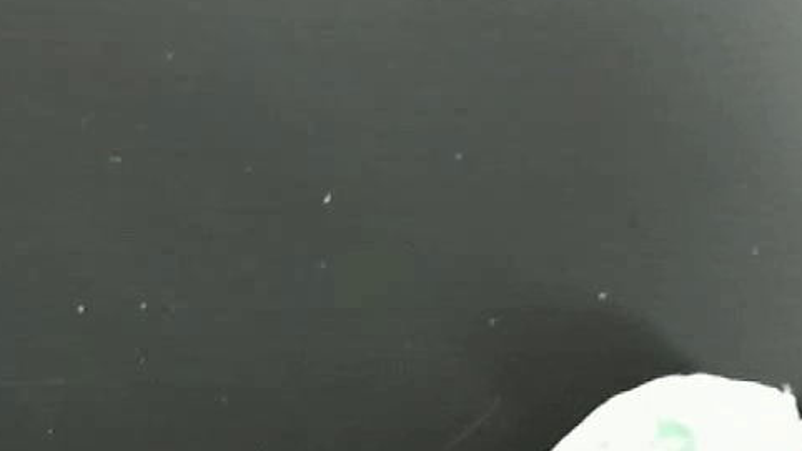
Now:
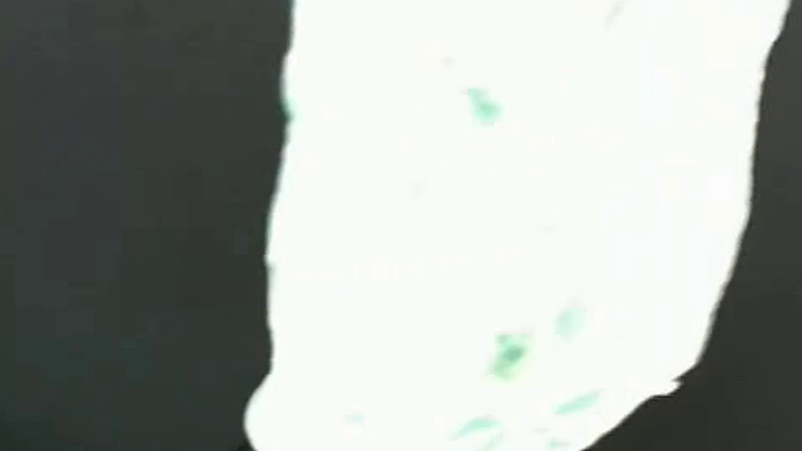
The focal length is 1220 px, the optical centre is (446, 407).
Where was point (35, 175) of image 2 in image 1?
out of view
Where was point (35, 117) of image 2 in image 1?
out of view
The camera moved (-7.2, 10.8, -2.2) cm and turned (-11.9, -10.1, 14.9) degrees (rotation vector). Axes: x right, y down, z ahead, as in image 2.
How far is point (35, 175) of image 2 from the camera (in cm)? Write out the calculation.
Match in image 1: out of view, so can't triangulate
Depth ≈ 44.0 cm
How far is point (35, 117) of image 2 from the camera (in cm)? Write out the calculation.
Match in image 1: out of view, so can't triangulate
Depth ≈ 42.7 cm
